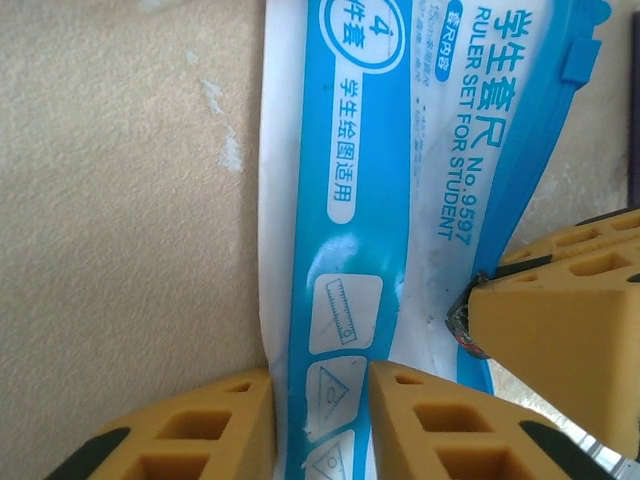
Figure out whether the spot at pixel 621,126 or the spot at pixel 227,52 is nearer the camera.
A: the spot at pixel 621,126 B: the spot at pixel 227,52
B

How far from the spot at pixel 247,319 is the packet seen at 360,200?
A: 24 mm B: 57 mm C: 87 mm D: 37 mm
D

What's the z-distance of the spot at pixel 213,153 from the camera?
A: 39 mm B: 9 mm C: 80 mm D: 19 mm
C

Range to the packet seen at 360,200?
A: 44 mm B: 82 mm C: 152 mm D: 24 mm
B

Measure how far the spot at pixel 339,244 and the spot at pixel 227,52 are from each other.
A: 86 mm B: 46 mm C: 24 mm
B

